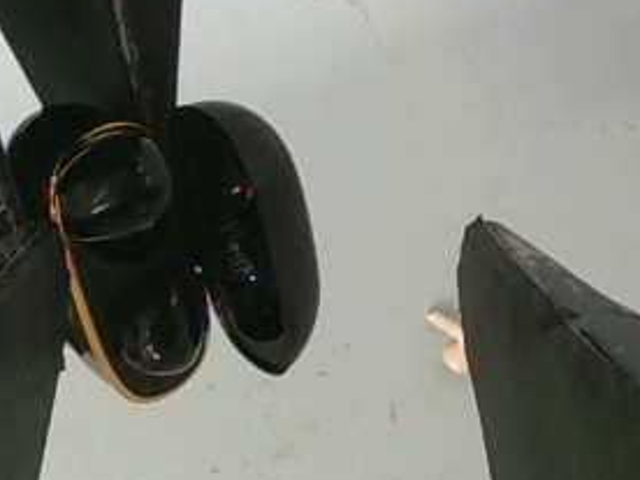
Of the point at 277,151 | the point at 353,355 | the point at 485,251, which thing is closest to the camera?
the point at 485,251

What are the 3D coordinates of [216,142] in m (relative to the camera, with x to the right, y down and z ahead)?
(-0.017, -0.016, 0.164)

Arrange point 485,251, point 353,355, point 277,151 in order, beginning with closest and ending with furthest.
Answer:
point 485,251, point 277,151, point 353,355

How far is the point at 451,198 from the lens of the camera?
0.484m

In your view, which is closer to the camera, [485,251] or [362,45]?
[485,251]

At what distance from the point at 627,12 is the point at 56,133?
0.417 m

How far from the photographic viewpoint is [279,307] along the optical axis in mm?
173

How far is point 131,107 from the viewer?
0.567 feet

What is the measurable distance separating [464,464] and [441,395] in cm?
3.3

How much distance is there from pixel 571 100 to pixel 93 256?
38.6 centimetres

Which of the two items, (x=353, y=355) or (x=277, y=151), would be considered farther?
(x=353, y=355)

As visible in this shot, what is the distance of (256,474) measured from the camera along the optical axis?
17.75 inches

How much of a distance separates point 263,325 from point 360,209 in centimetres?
29.8

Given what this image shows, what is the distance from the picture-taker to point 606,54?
1.683 ft

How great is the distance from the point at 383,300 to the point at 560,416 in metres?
0.370

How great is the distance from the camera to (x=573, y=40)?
509 mm

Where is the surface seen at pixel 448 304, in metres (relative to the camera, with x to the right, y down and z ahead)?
(0.060, 0.029, 0.479)

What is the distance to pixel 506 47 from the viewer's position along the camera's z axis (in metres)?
0.498

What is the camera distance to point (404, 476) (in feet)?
1.535

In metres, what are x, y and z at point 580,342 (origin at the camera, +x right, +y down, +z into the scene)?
(0.025, 0.010, 0.099)

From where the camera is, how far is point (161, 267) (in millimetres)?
172

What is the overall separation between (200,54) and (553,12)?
18.4 cm
